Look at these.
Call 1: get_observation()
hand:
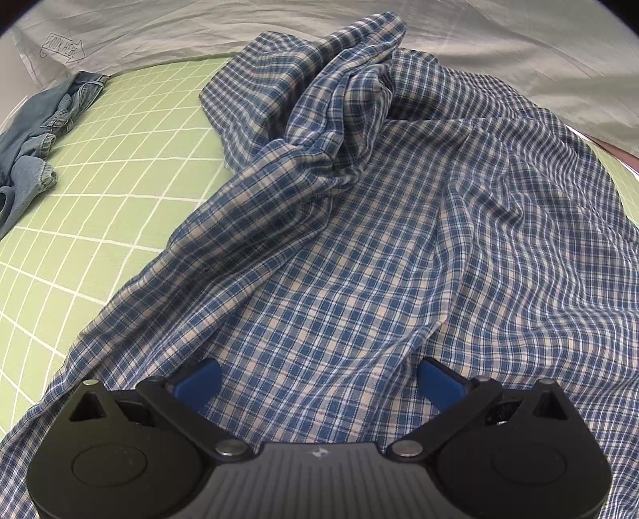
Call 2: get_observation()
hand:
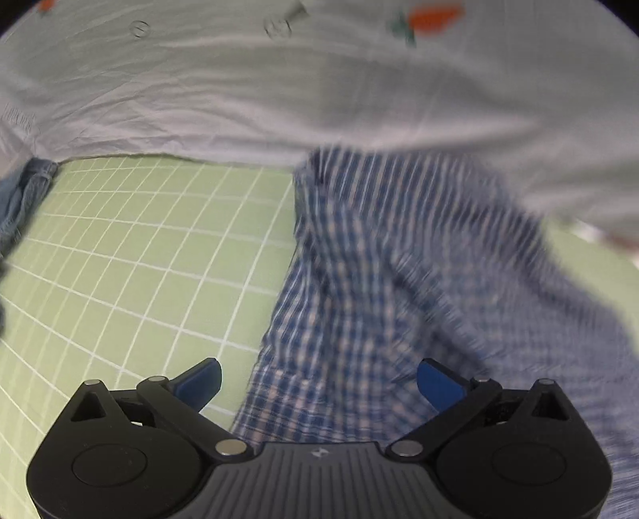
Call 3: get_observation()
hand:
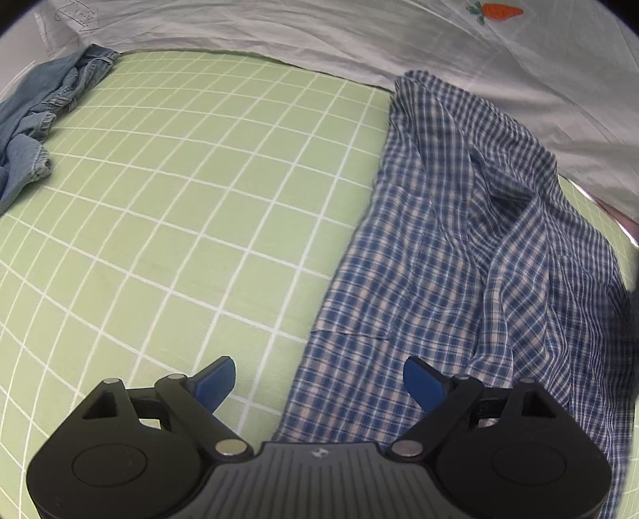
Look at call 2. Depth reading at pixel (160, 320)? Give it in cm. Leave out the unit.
21.2
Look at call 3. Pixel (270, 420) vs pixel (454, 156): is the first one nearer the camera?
yep
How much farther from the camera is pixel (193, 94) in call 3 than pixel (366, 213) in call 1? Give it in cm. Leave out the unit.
7.6
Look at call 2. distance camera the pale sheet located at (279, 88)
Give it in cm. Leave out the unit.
25.7
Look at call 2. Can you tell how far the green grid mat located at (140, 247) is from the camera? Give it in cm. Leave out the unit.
24.8
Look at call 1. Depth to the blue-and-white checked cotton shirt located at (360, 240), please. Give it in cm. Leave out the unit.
18.6
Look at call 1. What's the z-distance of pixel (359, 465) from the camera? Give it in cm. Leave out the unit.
5.4
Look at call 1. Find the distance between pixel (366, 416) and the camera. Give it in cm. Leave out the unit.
13.5
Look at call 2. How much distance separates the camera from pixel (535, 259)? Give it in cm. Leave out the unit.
21.0
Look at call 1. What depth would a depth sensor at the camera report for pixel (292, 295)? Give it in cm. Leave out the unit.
16.9
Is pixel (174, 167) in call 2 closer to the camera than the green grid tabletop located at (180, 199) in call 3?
nope
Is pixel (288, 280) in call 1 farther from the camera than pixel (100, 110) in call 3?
nope
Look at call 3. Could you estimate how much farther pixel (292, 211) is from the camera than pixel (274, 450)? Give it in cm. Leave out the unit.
15.8
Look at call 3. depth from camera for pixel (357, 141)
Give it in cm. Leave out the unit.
26.3
